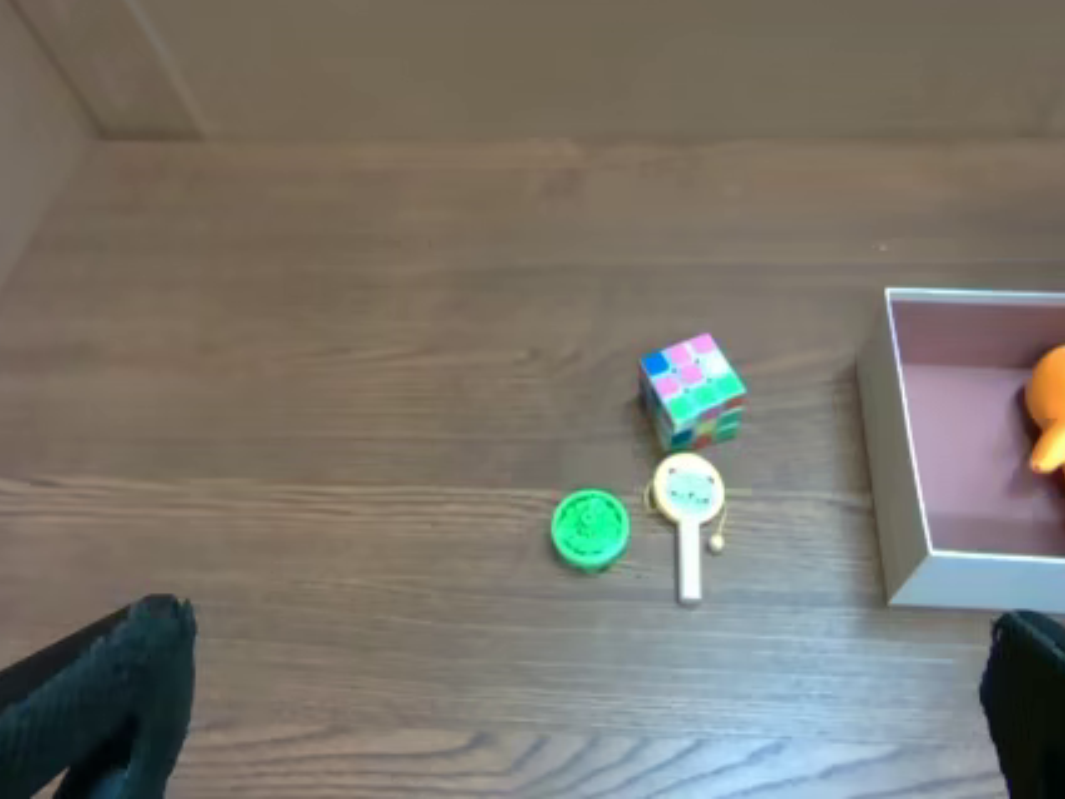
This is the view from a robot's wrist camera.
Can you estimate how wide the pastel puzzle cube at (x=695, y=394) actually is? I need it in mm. 65 mm
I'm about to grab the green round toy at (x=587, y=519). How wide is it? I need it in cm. 5.2 cm
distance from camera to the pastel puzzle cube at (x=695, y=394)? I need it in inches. 21.9 in
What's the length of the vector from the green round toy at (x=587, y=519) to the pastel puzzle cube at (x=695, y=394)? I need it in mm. 111 mm
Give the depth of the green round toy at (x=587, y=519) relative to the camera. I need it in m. 0.545 m
